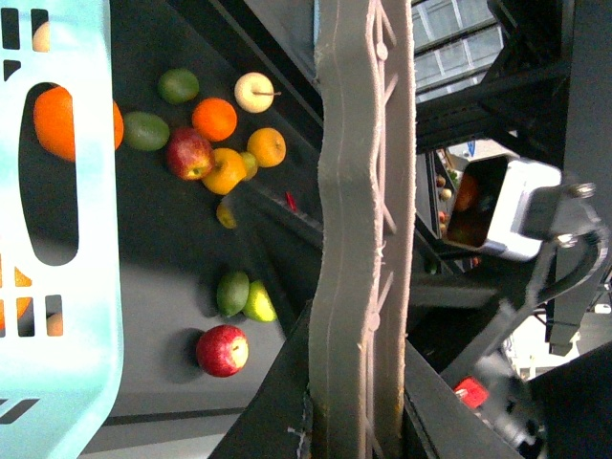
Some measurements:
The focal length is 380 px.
Between the surface at x=201, y=110 and the surface at x=156, y=352, the one closer to the camera is the surface at x=156, y=352.
Checking the surface at x=404, y=264 against the surface at x=164, y=137, the one with less depth is the surface at x=404, y=264.
Seen from the camera, the surface at x=38, y=401 lies at a depth of 0.189 m.
The surface at x=105, y=63 sits 0.220 m from the camera.
The surface at x=532, y=40 sits 0.990 m from the camera.
